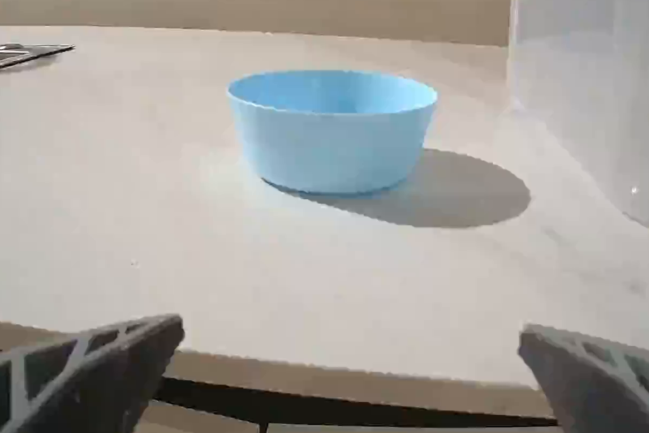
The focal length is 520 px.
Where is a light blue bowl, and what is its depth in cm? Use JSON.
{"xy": [319, 132], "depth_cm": 24.6}
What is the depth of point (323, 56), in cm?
72.3
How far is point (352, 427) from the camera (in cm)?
15.2
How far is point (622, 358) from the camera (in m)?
0.09
